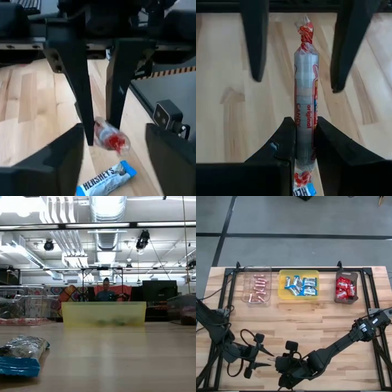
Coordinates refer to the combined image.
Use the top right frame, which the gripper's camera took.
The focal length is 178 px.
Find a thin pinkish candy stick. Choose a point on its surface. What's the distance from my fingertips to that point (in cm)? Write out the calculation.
Where the fingertips would meet: at (307, 126), depth ≈ 10.9 cm
Thin pinkish candy stick: at (305, 82), depth ≈ 8.8 cm
Ahead = object depth - fingertip depth = 8.8 - 10.9 = -2.1 cm
Right of the fingertips ≈ -0.3 cm
Down from the fingertips ≈ -2.6 cm
Total distance = √(ahead² + right² + down²) = √((-2.1)² + (-0.3)² + (-2.6)²) = 3.4 cm
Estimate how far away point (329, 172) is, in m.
0.074
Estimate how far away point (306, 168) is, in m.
0.096
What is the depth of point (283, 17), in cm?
39.1
